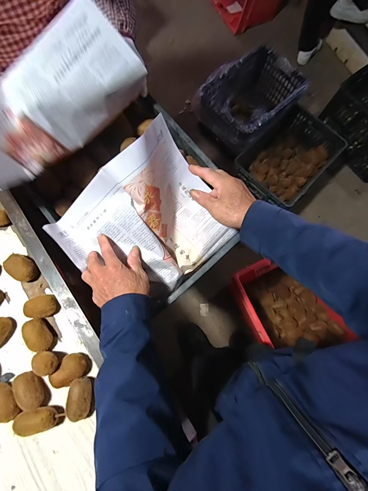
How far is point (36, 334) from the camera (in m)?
0.51
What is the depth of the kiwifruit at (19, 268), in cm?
57.0
